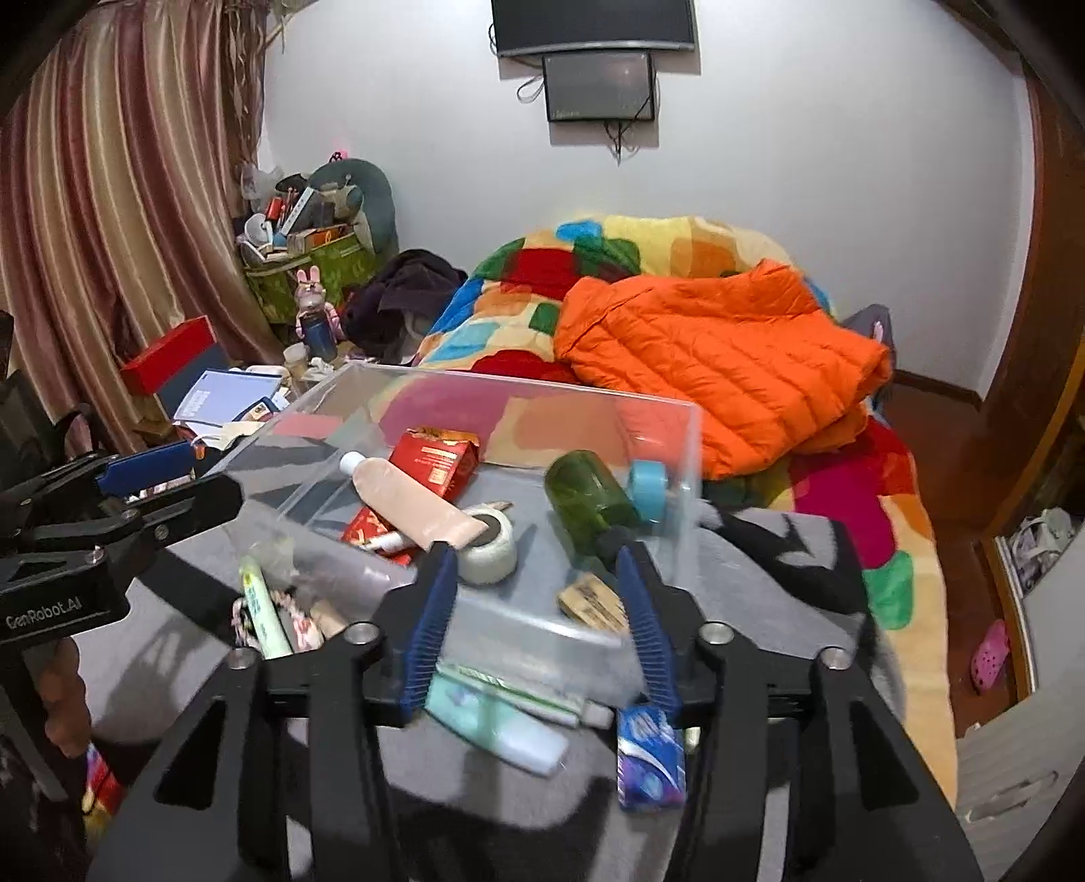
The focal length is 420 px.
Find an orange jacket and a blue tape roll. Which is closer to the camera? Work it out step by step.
Orange jacket: pixel (778, 378), depth ≈ 41.2 cm
Blue tape roll: pixel (645, 488), depth ≈ 23.6 cm
Comparison: 23.6 < 41.2
Closer to the camera: blue tape roll
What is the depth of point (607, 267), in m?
0.772
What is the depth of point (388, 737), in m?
0.151
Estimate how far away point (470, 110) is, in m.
1.279
